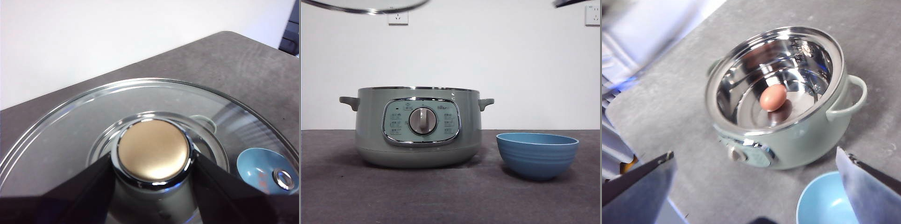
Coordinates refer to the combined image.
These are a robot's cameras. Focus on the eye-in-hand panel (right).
Report the depth value at the egg at [773, 97].
a. 0.901 m
b. 0.190 m
c. 0.414 m
d. 1.961 m
c.
Where along the depth axis is the steamer at [796, 139], counting from the camera?
a. 1.168 m
b. 0.616 m
c. 2.212 m
d. 0.325 m
d.
Any idea how far the point at [764, 70] is from the steamer at [796, 139]?
a. 0.621 m
b. 0.343 m
c. 0.190 m
d. 0.105 m
c.
The point at [658, 134] — depth?
a. 0.605 m
b. 0.308 m
a.
Along the camera's viewing axis, how much farther is the point at [860, 21] than the point at [748, 199]?
a. 0.038 m
b. 0.077 m
c. 0.018 m
d. 0.160 m
d.
The egg at [773, 97] is how far from the point at [860, 21]?
a. 0.342 m
b. 0.638 m
a.
